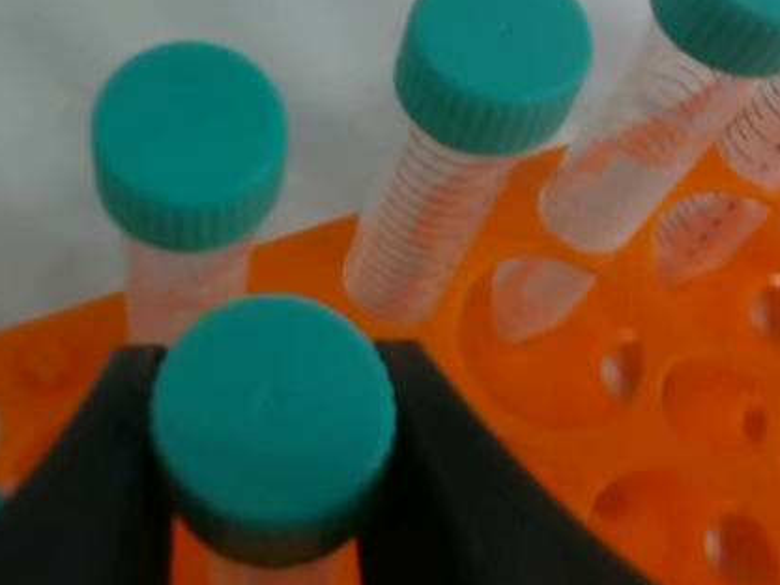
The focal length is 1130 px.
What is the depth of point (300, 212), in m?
0.255
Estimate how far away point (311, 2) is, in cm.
28.9
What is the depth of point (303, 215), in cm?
25.5
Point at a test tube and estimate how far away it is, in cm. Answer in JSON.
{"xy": [272, 423], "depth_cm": 9.0}
